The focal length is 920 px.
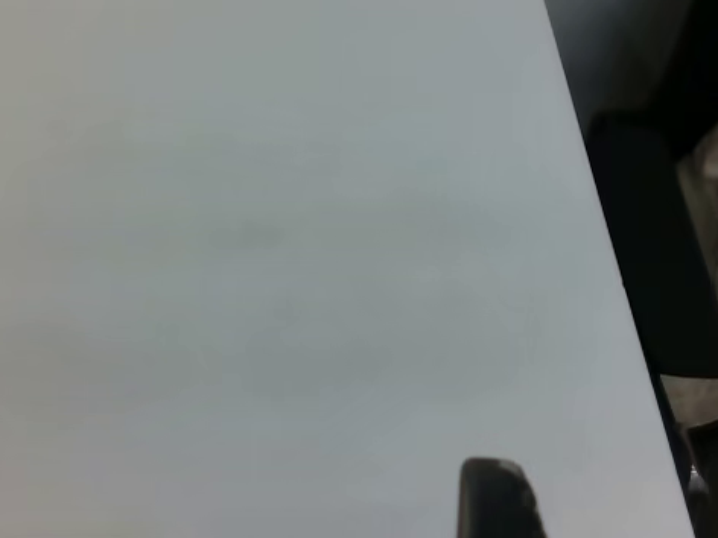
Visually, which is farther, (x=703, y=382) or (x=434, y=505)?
(x=703, y=382)

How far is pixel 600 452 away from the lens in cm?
48.8

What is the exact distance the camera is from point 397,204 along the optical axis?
553 millimetres

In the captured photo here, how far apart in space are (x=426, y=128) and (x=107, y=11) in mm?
226

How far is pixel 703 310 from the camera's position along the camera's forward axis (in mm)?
715

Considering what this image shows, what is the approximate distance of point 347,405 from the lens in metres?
0.486

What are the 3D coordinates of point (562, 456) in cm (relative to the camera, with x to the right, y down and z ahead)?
(10.4, 9.7, 48.4)

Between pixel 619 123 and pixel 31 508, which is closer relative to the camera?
pixel 31 508

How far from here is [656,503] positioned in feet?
1.565

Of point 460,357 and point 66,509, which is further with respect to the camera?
point 460,357

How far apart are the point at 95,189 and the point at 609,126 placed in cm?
46.0

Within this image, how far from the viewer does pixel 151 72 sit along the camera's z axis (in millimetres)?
586

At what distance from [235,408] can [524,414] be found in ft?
0.498

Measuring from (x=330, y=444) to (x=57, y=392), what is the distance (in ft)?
0.474

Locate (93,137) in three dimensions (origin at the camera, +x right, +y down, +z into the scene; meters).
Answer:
(-0.161, -0.080, 0.557)

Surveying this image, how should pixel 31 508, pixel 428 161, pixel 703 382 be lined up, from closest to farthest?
pixel 31 508
pixel 428 161
pixel 703 382

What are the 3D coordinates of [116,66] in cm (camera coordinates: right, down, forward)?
(-15.5, -13.0, 58.5)

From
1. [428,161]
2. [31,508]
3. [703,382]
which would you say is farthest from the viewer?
[703,382]

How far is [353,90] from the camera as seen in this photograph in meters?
0.593

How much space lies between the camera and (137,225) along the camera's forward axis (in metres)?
0.529

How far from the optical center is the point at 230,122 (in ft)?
1.876

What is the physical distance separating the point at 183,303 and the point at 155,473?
0.316 feet

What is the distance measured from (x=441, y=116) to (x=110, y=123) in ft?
0.678
